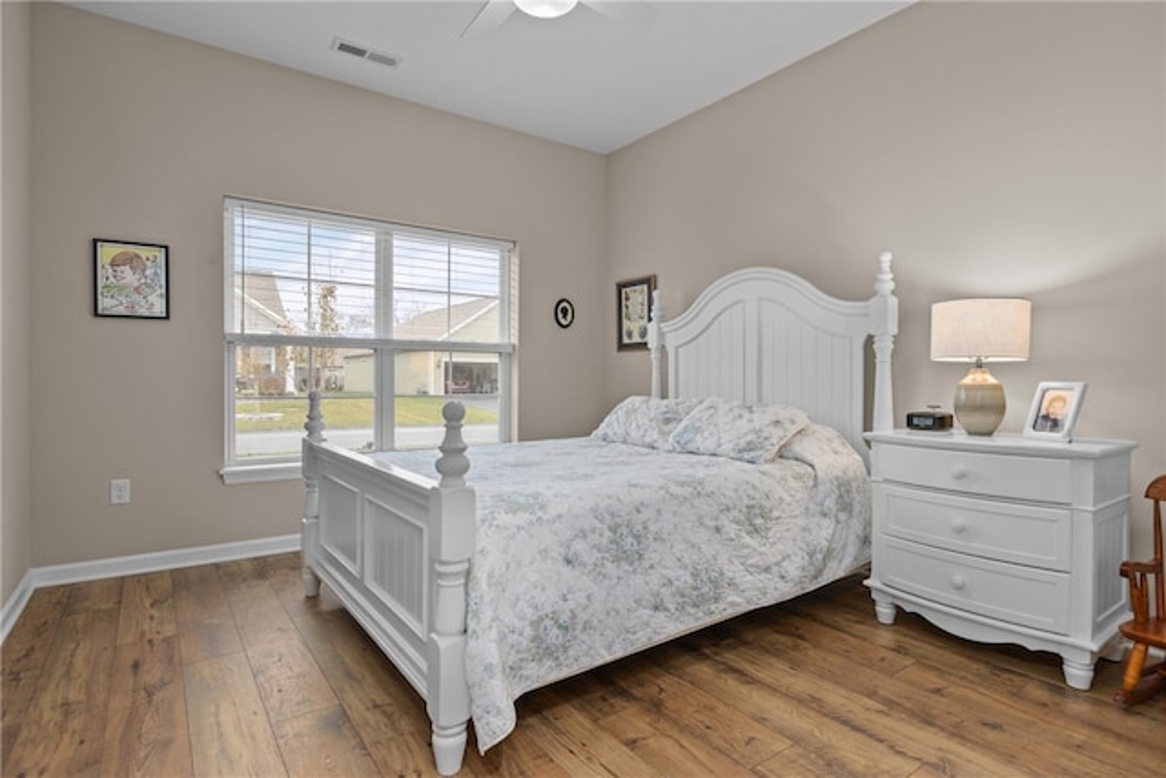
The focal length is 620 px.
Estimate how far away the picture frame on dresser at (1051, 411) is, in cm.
230.7
